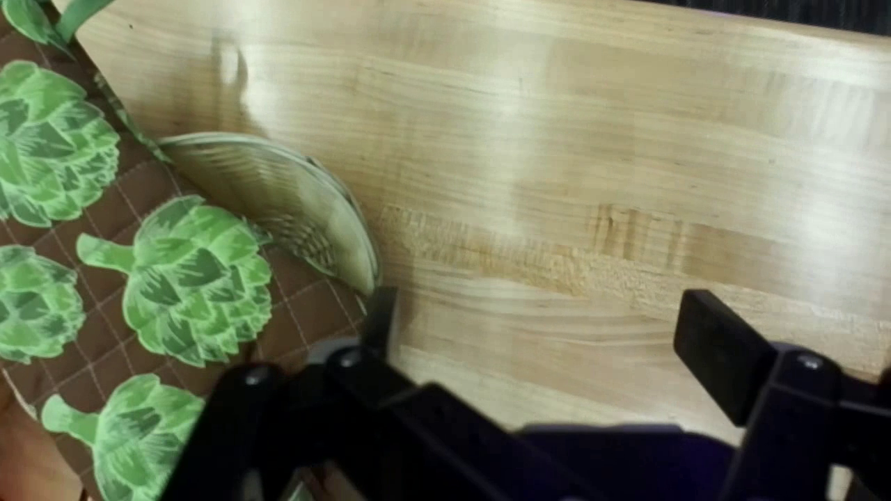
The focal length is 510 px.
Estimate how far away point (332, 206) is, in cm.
26.7
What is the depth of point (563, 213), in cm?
27.9
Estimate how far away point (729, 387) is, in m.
0.132
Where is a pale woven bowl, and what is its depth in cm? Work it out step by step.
Pixel: (278, 188)
Endpoints: (194, 133), (376, 257)
Apparent span = sqrt((376 - 194)^2 + (257 - 133)^2) = 220 px
Actual span ≈ 11.1 cm
Distance = focal length * actual span / apparent span = 510 * 11.1 / 220 = 25.7 cm
